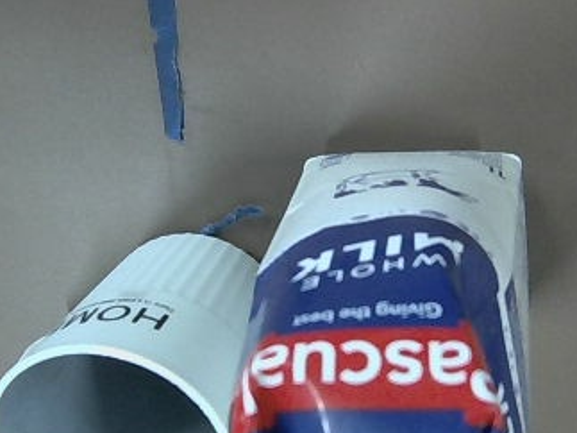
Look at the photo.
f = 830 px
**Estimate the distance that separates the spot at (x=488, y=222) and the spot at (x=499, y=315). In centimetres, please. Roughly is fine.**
Roughly 4 cm

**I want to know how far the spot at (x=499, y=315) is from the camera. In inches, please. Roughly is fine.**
Roughly 7 in

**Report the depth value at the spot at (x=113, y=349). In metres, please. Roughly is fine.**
Roughly 0.24 m

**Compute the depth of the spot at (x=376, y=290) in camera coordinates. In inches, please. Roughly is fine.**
Roughly 6 in

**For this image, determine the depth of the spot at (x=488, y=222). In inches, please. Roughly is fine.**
Roughly 8 in

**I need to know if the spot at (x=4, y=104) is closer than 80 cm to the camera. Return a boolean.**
True

